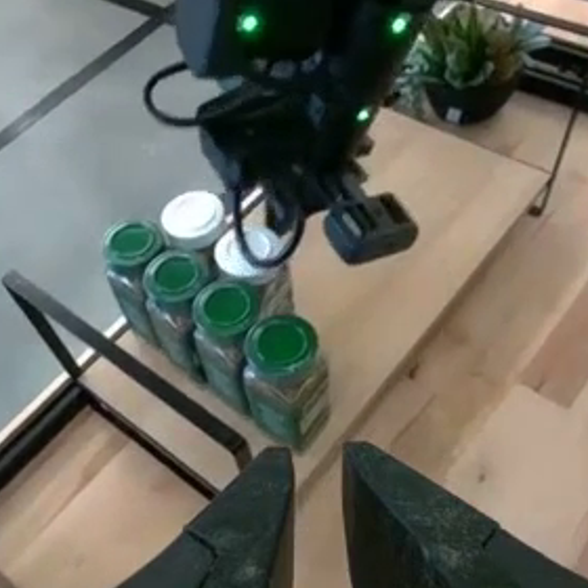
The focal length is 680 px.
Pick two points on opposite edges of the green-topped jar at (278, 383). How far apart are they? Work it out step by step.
True span ≈ 5.3 cm
Opposite edges: (244, 383), (326, 383)
Span in pixels = 326 - 244 = 82 px
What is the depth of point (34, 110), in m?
2.08
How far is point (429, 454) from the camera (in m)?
0.52
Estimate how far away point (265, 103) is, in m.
0.38
